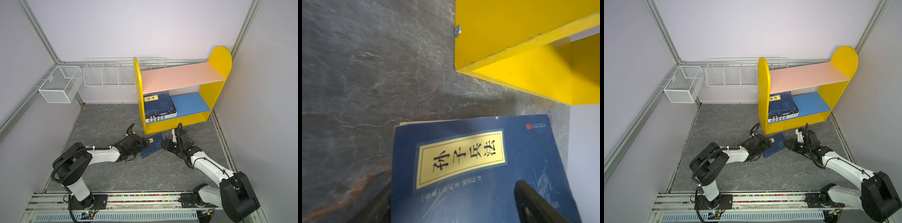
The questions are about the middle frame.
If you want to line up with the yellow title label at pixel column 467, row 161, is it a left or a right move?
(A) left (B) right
B
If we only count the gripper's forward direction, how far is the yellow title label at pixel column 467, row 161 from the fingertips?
0.019 meters
